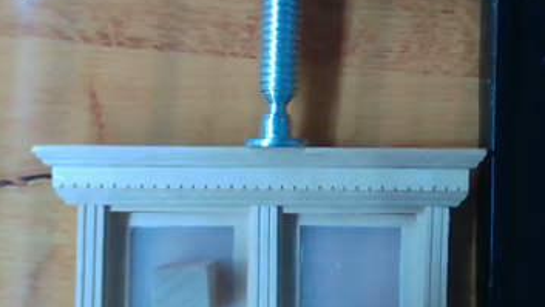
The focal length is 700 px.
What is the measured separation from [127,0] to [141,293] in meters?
0.113

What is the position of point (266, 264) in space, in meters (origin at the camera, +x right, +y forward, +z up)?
(-0.002, 0.264, -0.042)

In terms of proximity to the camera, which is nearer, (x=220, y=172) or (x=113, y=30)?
(x=220, y=172)

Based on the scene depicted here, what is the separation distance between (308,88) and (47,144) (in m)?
0.103

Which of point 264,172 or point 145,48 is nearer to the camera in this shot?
point 264,172

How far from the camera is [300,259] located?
10.60 inches

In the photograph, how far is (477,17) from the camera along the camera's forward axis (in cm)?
26.9

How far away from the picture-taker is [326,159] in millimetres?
252

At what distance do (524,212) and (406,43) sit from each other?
0.079 m

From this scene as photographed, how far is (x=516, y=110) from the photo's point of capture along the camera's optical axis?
0.838ft

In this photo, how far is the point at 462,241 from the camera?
267 mm

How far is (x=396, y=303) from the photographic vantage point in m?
0.267

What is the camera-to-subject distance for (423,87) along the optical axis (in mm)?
271

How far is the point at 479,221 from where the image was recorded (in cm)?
26.3

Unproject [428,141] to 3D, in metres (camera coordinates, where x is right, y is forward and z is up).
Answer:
(0.061, 0.270, 0.005)

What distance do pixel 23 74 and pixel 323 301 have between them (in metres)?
0.145

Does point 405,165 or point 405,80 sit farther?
point 405,80

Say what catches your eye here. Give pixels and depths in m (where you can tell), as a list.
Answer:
- window (260, 170)
- small wooden cube (184, 296): 0.255 m
